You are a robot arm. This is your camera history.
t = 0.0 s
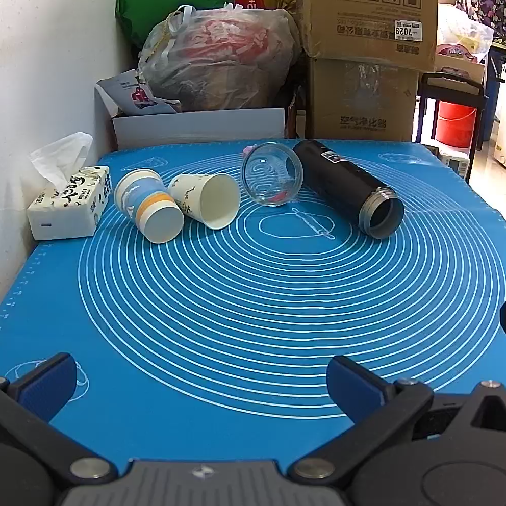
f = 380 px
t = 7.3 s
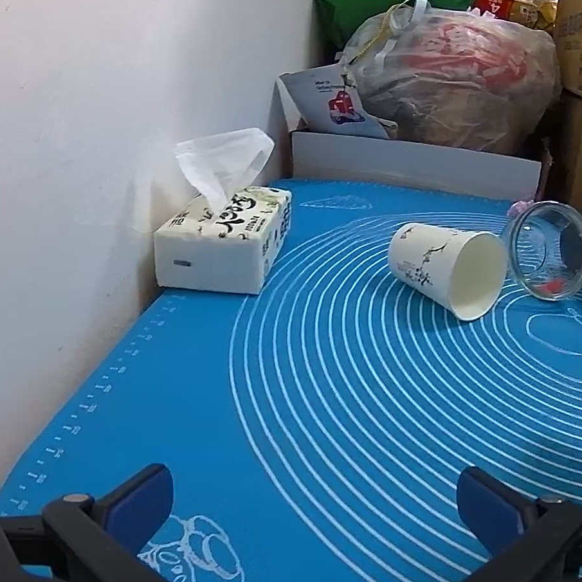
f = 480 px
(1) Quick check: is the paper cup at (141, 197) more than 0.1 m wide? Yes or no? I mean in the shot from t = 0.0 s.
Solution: No
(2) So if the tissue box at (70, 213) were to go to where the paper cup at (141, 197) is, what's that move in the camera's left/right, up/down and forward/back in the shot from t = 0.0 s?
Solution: Right: 0.097 m, then up: 0.015 m, then back: 0.020 m
